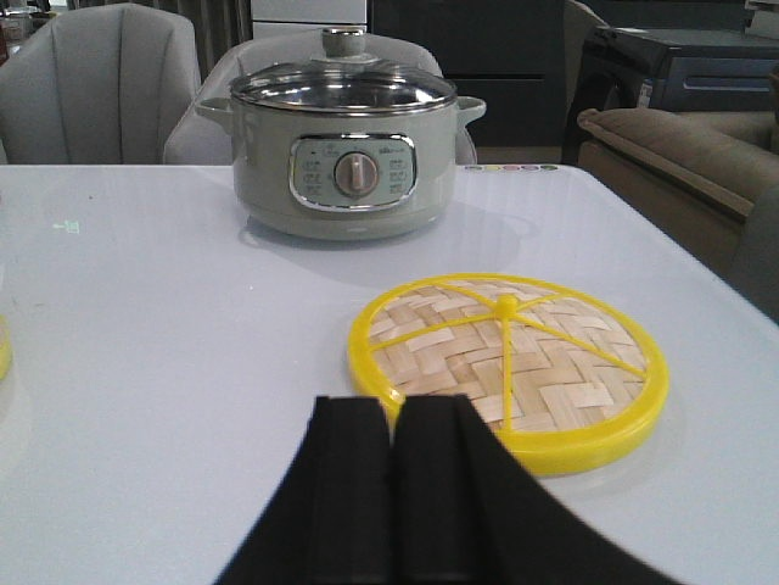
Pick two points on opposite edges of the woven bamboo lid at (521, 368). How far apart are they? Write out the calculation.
Real size ≈ 21.2 cm
Edge pixels: (365, 308), (655, 420)
Apparent size = √((655 − 365)² + (420 − 308)²) = 311 px
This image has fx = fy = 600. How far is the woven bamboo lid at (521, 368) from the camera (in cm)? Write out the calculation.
Depth = focal length × real size ÷ apparent size = 600 × 21.2 ÷ 311 = 40.9 cm
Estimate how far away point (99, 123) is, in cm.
141.3
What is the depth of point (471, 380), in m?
0.370
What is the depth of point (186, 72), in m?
1.296
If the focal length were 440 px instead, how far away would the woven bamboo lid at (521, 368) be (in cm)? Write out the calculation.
Depth = focal length × real size ÷ apparent size = 440 × 21.2 ÷ 311 = 30.0 cm
